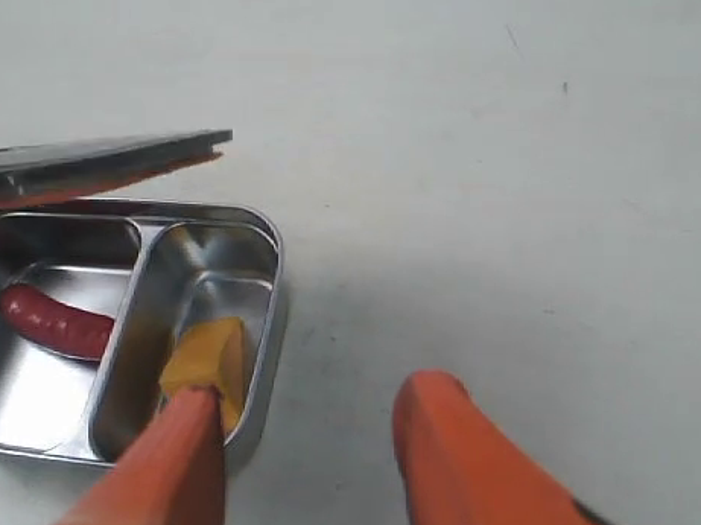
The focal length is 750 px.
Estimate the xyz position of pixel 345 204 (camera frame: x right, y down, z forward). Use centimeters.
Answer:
(-0.3, -3.8, 48.6)

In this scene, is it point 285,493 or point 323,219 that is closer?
point 285,493

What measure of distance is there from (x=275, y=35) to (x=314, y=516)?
36.2 cm

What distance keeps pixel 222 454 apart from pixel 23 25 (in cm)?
63.2

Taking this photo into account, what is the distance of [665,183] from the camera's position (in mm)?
456

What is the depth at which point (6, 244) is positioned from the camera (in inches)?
18.11

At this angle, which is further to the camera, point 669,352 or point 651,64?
point 651,64

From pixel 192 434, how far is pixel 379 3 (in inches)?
20.84

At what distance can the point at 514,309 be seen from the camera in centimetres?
43.1

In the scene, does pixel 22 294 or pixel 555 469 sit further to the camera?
pixel 22 294

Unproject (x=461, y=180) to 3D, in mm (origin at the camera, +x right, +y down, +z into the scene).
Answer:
(71, -52, 481)

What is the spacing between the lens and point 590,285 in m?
0.432

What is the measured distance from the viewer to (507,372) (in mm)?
413

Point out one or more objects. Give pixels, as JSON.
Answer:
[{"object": "lid", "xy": [40, 166]}]

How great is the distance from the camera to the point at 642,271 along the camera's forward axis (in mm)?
431

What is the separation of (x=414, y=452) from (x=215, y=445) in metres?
0.029

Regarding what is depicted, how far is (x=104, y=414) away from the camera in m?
0.382

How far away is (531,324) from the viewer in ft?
1.395
